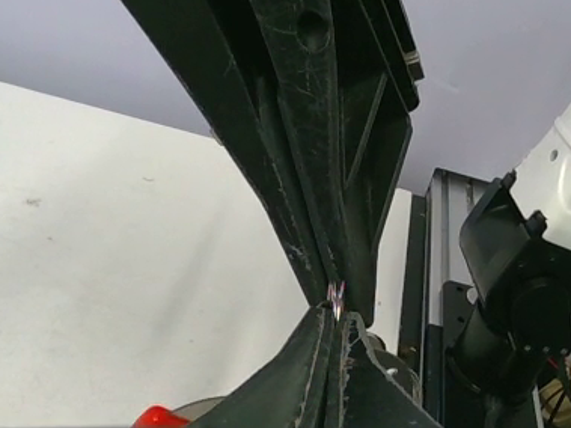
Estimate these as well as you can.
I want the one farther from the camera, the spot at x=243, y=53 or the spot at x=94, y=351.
The spot at x=94, y=351.
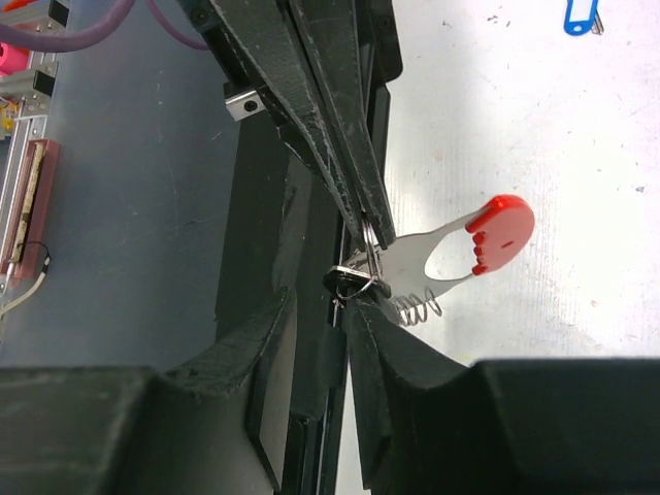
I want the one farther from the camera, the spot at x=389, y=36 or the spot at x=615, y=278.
The spot at x=615, y=278.
